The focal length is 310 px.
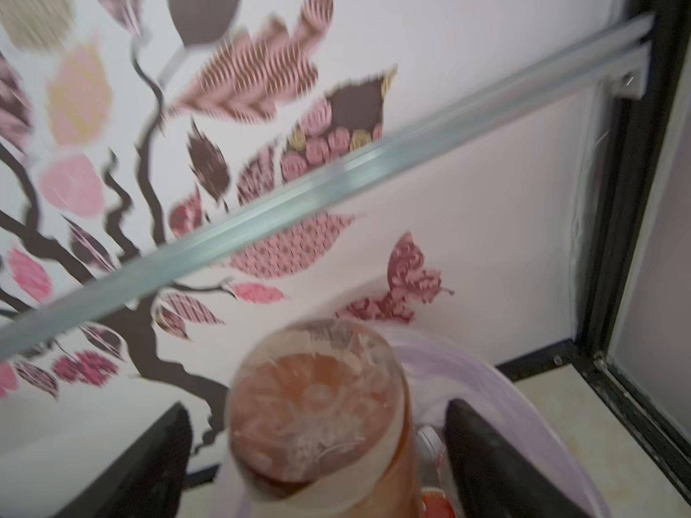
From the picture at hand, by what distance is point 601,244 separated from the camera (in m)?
0.41

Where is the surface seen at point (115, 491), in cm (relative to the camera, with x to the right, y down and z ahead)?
(-4.7, 4.5, 6.0)

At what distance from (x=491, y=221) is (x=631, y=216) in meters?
0.14

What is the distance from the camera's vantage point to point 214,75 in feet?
0.79

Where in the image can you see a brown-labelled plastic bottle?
[318,438]

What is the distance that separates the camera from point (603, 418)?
46.1 centimetres

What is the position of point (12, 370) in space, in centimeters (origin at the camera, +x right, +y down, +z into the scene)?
(-47.1, 14.9, 39.3)

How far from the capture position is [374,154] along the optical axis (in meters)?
0.28

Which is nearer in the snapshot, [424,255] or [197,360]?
[424,255]

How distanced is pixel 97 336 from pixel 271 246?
0.893ft

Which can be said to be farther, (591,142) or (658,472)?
(658,472)

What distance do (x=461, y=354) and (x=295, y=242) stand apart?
208 mm

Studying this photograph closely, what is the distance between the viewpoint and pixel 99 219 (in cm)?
29.2

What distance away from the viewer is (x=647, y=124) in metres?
0.31

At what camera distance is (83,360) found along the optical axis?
16.11 inches

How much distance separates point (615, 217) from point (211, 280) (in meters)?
0.48

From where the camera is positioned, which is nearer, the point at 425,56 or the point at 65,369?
the point at 425,56

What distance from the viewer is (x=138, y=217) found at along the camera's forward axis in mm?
300
